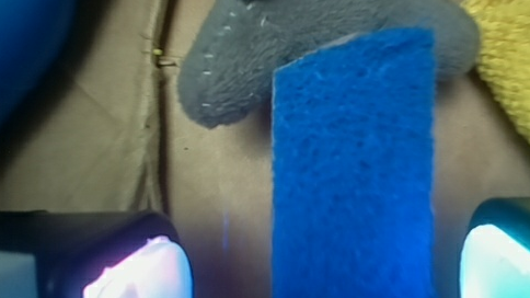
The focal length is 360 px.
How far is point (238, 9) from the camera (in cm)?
6.6
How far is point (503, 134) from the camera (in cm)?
8.5
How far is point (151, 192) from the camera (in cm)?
8.8
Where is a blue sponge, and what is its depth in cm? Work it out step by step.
Position in the image: (353, 103)
Endpoints: (273, 196), (429, 197)
Apparent size = √((429 − 273)² + (197 − 196)²) = 156 px
True size ≈ 2.4 cm
Depth = focal length × true size / apparent size = 360 × 2.4 / 156 = 5.5 cm
